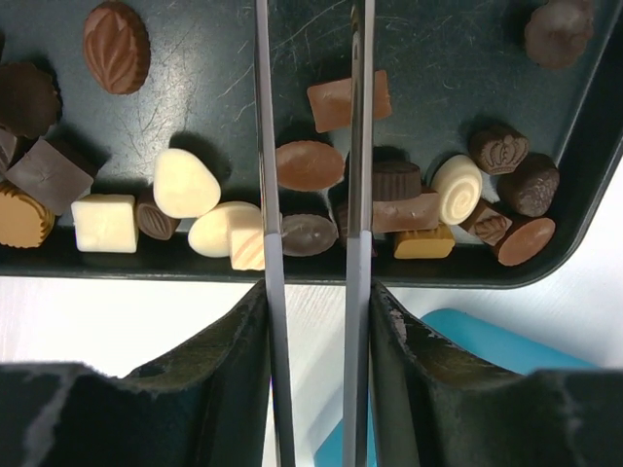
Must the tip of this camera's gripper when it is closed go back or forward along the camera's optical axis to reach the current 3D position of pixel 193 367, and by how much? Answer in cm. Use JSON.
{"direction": "back", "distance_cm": 7.2}

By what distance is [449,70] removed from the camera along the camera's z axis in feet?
0.662

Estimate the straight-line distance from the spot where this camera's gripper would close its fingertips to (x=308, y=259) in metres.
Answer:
0.077

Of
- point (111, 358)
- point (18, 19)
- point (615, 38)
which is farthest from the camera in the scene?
point (111, 358)

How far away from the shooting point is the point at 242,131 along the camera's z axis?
207 millimetres

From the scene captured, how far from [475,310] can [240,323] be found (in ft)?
0.723

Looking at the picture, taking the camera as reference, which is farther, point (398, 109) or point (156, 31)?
point (398, 109)

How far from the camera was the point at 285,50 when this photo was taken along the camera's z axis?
0.627ft

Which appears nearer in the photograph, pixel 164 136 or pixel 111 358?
pixel 164 136

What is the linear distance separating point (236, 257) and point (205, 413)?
0.147m

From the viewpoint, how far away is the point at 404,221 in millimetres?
219

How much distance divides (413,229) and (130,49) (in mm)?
155

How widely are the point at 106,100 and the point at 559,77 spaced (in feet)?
0.725

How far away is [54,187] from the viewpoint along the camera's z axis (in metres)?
0.192

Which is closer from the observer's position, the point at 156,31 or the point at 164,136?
the point at 156,31

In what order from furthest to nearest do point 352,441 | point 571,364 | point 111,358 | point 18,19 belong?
point 571,364, point 111,358, point 18,19, point 352,441

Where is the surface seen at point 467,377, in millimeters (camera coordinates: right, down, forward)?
(25, 23, 67)

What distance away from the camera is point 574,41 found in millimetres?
182

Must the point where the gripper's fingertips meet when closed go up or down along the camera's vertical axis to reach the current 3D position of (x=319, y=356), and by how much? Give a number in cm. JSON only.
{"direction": "down", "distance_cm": 6.4}

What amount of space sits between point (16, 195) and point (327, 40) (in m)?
0.157

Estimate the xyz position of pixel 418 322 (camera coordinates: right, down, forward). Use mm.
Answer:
(26, 22, 102)

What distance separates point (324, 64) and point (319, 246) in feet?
0.291

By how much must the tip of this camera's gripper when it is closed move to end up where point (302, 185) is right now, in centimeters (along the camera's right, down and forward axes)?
(-0.7, -4.2, 5.5)

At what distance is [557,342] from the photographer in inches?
11.89

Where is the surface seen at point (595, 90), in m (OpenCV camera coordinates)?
(0.146, -0.073, 0.210)

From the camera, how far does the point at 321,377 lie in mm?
293

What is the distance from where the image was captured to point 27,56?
18.3 cm
